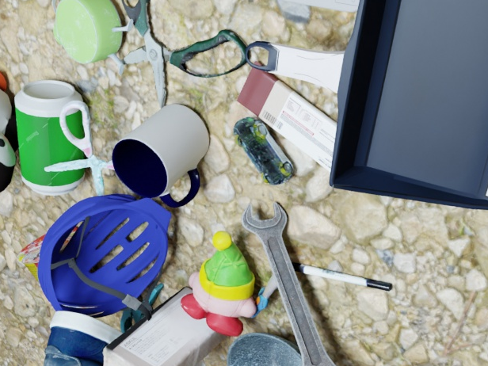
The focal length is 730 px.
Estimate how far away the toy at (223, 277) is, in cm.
93.8
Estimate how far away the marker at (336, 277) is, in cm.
88.4
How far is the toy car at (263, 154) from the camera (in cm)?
84.2
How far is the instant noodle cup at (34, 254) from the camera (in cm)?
112.1
